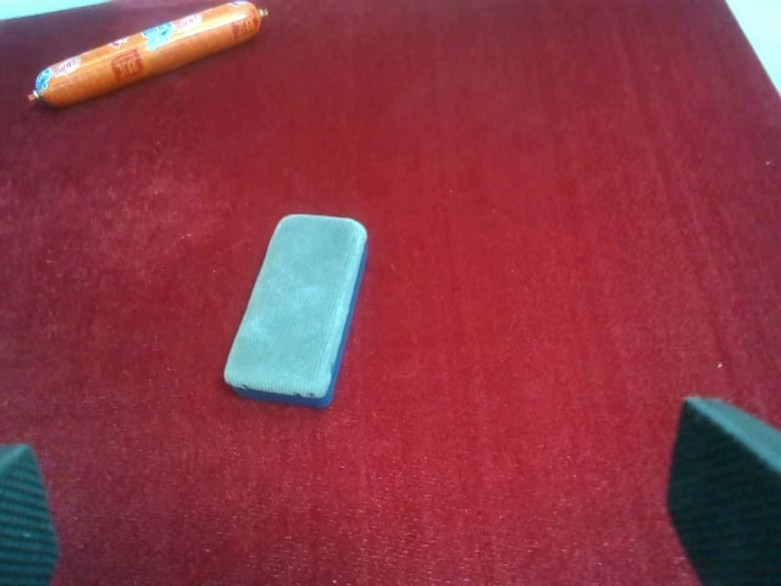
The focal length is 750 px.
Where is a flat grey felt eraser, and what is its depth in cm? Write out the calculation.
Location: (297, 308)
Edges: (251, 295), (351, 321)
Size in the image = sqrt((351 - 251)^2 + (321 - 295)^2) = 103 px
True size: about 5.6 cm
Distance from the camera = focal length * true size / size in the image = 750 * 5.6 / 103 = 40.8 cm
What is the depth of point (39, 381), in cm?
41.6
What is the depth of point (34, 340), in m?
0.431
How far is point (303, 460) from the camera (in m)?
0.379
